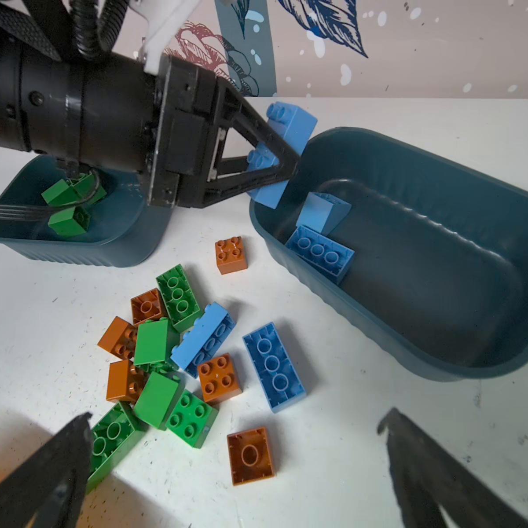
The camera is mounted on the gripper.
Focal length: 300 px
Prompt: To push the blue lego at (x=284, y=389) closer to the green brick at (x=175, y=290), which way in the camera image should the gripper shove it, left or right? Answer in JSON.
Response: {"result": "left"}

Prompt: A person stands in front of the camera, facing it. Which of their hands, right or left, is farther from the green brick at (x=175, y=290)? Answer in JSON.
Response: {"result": "left"}

